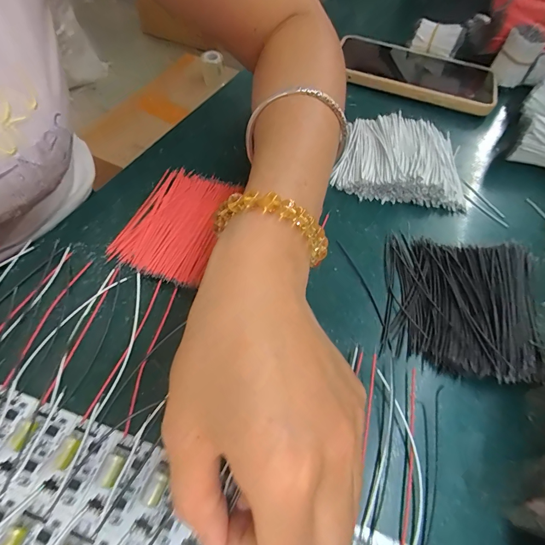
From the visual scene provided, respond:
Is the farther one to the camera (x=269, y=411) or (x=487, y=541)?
(x=487, y=541)

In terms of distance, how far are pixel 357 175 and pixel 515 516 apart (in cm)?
22.8

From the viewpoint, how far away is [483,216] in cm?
26.2

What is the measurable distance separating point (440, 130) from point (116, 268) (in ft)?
0.952

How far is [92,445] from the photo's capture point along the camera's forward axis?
0.165m

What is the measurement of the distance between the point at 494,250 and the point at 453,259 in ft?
0.077

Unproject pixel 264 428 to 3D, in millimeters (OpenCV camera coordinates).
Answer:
(-2, 48, 106)

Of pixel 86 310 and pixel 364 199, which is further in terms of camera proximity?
pixel 364 199

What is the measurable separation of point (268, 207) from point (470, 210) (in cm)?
19.4

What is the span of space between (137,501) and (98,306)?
105 mm

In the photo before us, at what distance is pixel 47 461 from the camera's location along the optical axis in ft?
0.525

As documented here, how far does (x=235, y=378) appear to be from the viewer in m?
0.115

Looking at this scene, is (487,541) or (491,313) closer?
(487,541)

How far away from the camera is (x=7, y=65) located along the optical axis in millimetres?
176

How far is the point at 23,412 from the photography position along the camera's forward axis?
0.170m

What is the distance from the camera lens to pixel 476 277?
0.697 feet

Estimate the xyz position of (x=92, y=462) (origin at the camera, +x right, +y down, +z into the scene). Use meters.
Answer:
(-0.084, 0.088, 0.161)

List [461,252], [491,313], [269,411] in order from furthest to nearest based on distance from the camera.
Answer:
1. [461,252]
2. [491,313]
3. [269,411]

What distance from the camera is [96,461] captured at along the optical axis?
161 mm

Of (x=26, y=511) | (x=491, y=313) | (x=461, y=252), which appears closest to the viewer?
(x=26, y=511)

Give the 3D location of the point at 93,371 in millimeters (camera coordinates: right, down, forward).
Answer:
(-96, 53, 186)

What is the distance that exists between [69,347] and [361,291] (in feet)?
0.573

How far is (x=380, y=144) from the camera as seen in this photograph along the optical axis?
28.8cm
